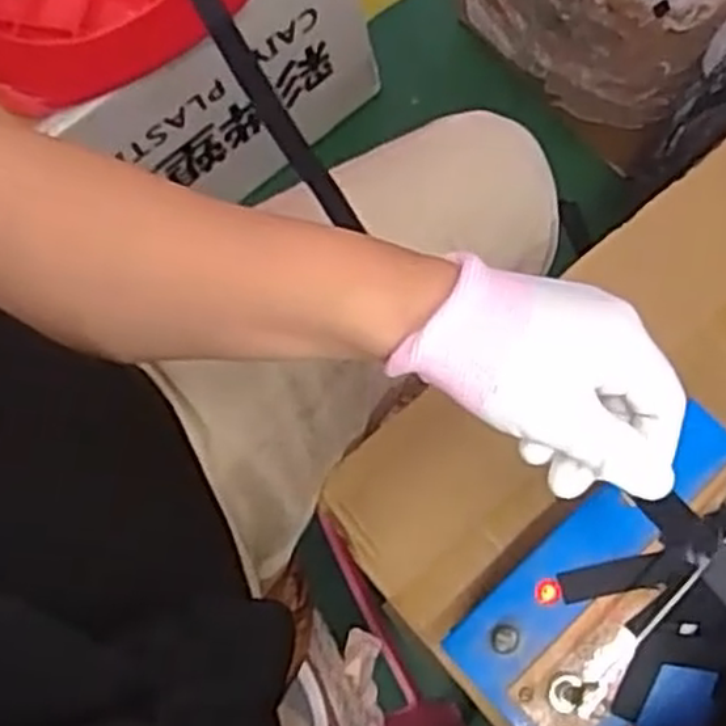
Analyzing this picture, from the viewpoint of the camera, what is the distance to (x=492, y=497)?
59.1 cm

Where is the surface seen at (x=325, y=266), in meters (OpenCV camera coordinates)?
(-0.012, -0.036, 0.361)

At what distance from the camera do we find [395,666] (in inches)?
34.92

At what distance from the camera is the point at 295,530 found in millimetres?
584

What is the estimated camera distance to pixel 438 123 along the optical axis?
26.62 inches

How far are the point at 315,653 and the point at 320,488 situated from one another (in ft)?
0.41

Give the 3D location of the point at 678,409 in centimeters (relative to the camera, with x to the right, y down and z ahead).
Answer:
(12.9, 1.9, 37.1)

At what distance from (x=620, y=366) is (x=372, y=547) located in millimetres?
268

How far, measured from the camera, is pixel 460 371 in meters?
0.35

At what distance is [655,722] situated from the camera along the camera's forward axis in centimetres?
42.7

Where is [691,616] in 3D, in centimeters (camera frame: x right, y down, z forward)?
(15.5, 12.0, 43.0)

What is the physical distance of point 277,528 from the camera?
0.57m

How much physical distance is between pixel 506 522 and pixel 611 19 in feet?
1.79

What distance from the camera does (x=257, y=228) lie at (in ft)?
1.22

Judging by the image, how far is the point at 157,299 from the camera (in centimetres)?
37.0

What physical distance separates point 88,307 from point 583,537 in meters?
0.24
